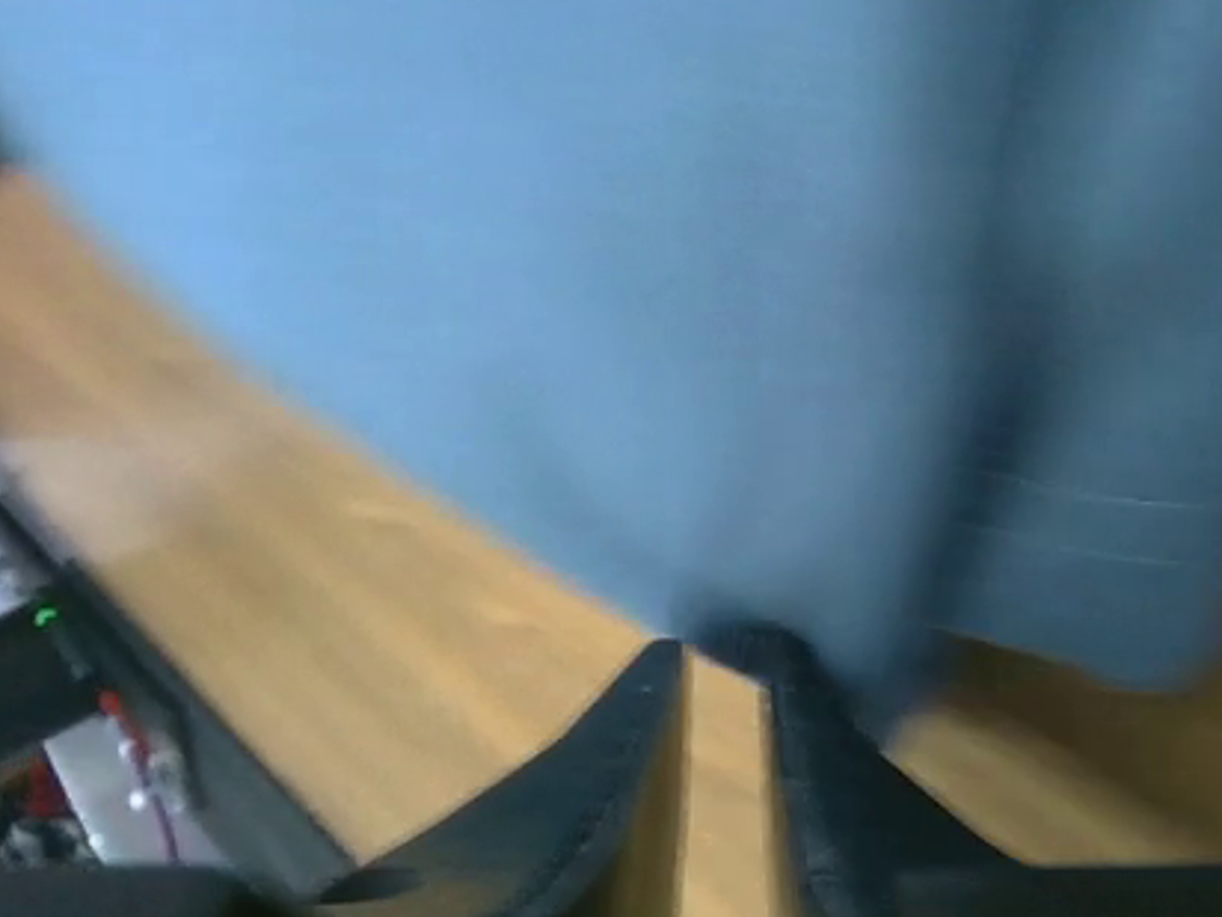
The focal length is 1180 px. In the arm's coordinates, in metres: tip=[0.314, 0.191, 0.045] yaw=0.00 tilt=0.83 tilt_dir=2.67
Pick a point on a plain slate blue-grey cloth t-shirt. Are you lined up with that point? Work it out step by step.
Plain slate blue-grey cloth t-shirt: at (802, 197)
Going straight down, the gripper lands at: (754, 642)
Error right in the picture ≈ 0.013 m
Error up in the picture ≈ 0.062 m
Picture right, in the arm's axes = (cos(yaw), sin(yaw)) = (cos(0.00), sin(0.00)) = (1.000, 0.000)
Picture up, in the arm's axes = (-sin(yaw), cos(yaw)) = (0.000, 1.000)
Move = error right · picture right + error up · picture up = 0.013 · (1.000, 0.000) + 0.062 · (0.000, 1.000) = (0.013, 0.062) m
Target = tip + move = (0.314, 0.191) + (0.013, 0.062) = (0.327, 0.253) m
Length of the move = √(0.013² + 0.062²) = 0.063 m
Lined up (within 0.02 m)? 0.063 ≥ 0.02, so no
